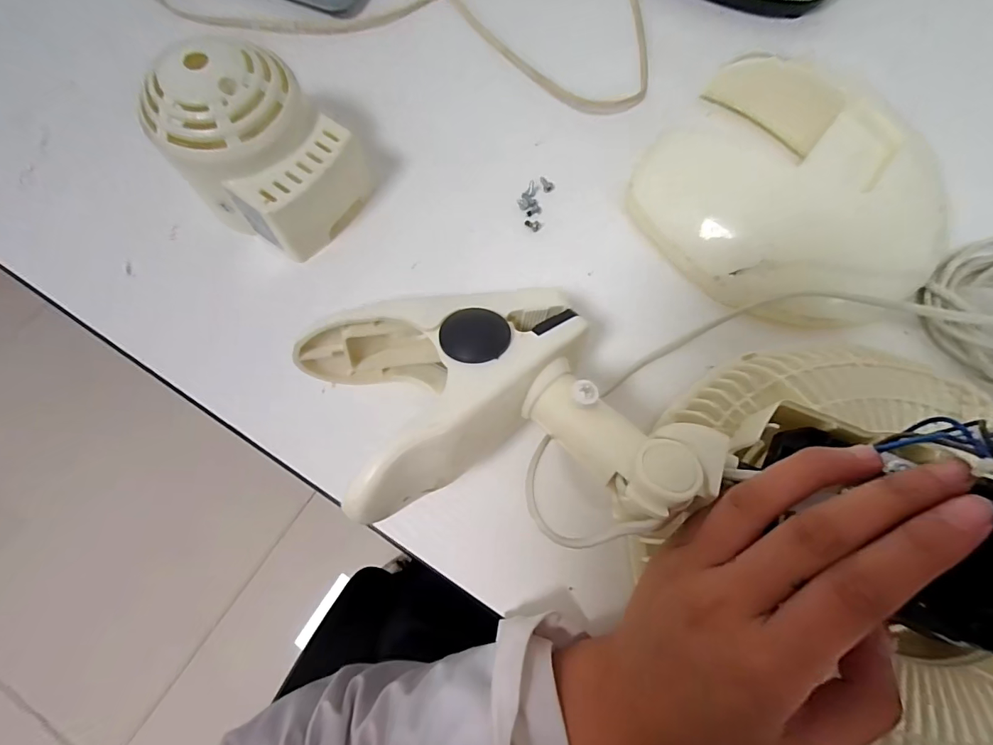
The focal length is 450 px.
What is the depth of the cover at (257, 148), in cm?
25.7
